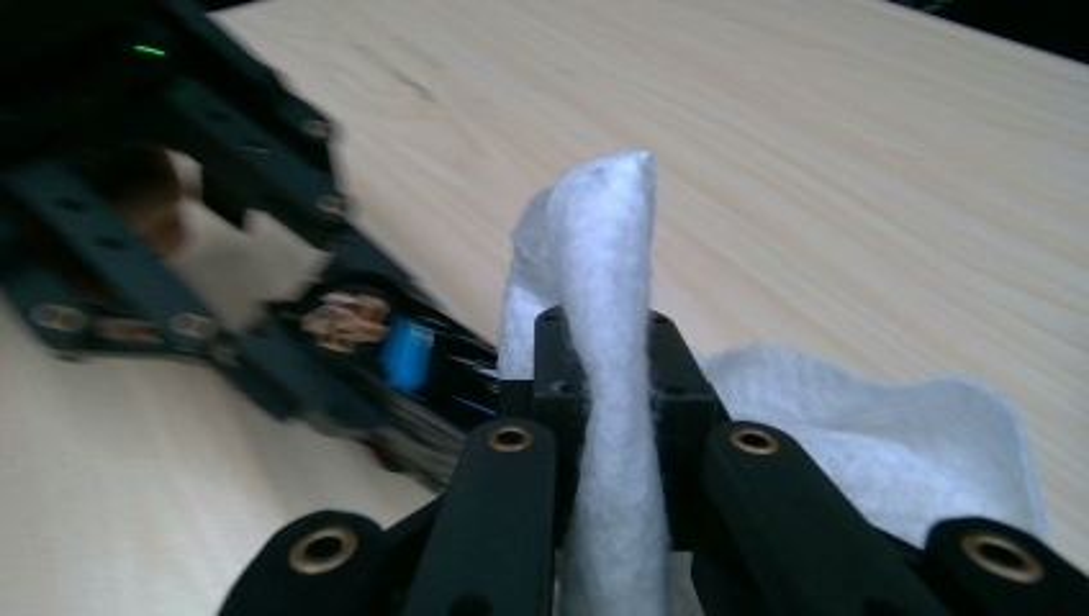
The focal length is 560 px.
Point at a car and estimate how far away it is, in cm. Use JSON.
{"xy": [414, 360], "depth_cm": 12.3}
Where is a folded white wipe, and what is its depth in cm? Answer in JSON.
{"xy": [604, 257], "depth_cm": 9.2}
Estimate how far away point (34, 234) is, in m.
0.12
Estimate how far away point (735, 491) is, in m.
0.06
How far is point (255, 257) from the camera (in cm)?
23.4
